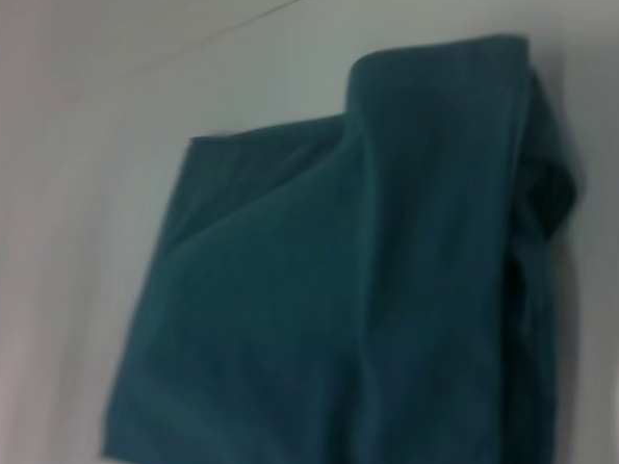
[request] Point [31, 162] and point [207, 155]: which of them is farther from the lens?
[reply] point [31, 162]
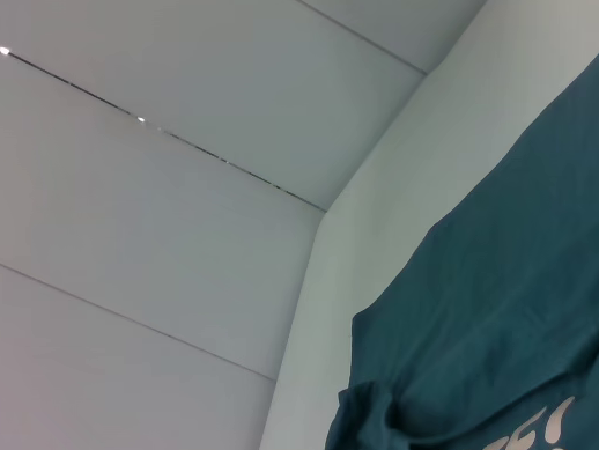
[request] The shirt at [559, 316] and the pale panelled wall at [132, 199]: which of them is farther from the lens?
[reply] the pale panelled wall
